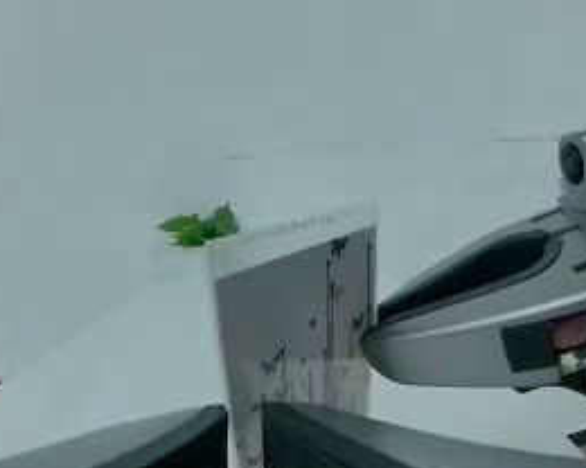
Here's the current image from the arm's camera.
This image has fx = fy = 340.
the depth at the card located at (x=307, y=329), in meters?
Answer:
0.127 meters from the camera.
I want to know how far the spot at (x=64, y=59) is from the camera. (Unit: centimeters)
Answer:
Depth: 78.9 centimeters.
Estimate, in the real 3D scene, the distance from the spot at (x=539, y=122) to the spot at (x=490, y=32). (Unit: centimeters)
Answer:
They're about 27.7 centimeters apart.
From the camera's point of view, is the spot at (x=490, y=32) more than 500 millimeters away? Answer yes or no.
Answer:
yes
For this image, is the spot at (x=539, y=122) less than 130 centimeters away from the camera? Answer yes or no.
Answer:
yes
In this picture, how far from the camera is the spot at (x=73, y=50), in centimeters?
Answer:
The camera is 78.6 centimeters from the spot at (x=73, y=50).
